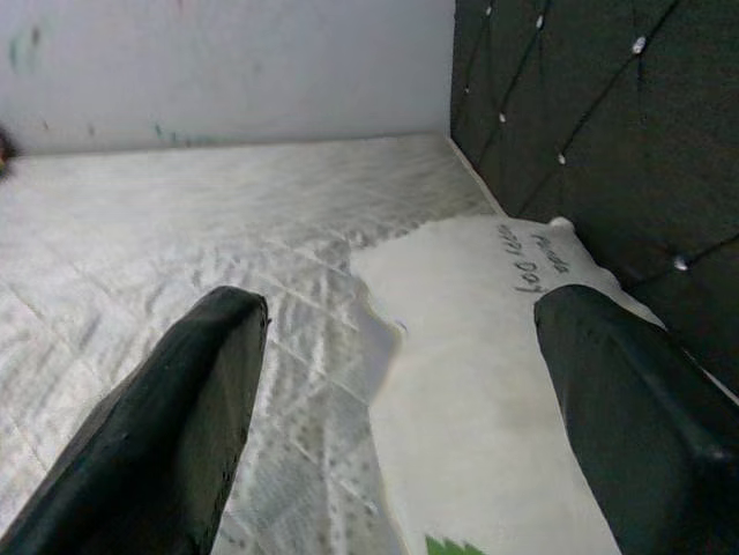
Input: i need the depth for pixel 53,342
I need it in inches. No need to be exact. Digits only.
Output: 27
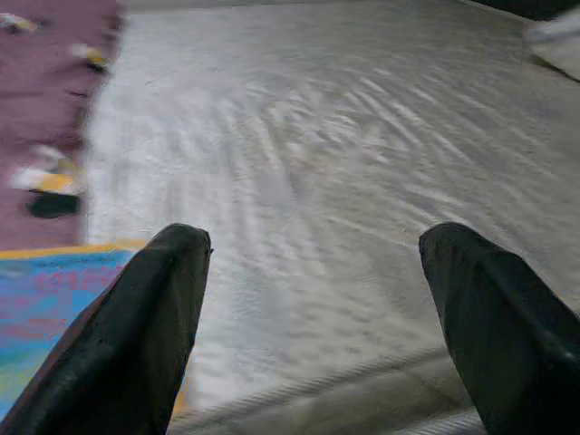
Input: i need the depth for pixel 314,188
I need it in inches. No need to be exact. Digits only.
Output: 19
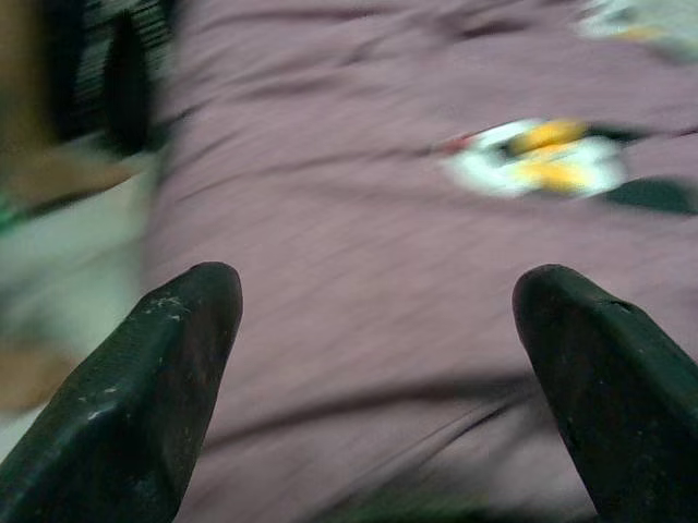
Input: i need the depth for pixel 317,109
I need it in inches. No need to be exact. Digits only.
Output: 13
